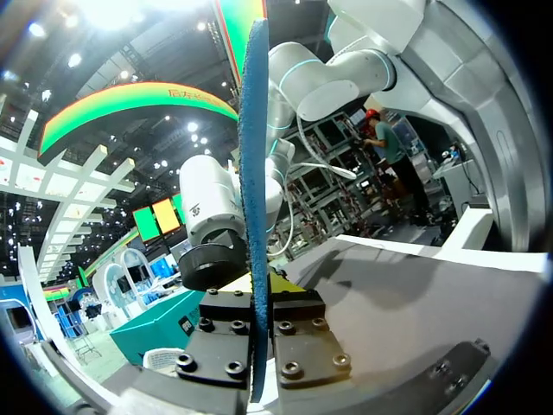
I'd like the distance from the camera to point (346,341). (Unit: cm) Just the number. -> 21
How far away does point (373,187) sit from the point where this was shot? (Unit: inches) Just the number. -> 105
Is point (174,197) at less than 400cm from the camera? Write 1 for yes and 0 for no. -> 0
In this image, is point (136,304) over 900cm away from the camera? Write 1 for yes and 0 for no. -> 0
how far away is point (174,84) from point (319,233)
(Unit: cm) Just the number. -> 452
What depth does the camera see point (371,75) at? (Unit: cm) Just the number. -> 29
